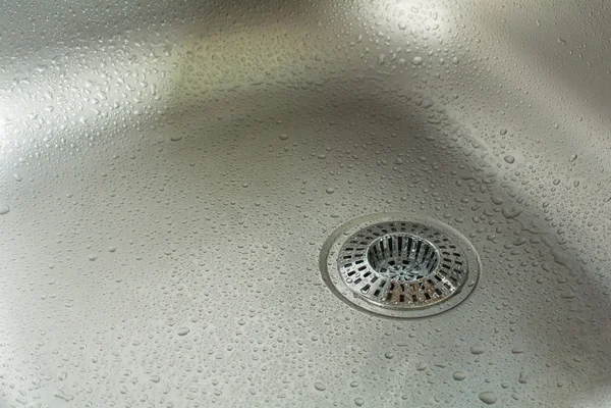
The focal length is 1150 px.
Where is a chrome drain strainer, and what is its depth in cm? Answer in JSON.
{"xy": [400, 265], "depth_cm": 62.8}
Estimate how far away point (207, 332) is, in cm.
58.3
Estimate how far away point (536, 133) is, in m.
0.685
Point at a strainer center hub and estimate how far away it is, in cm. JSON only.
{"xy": [402, 257], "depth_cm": 63.1}
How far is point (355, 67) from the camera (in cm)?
72.4
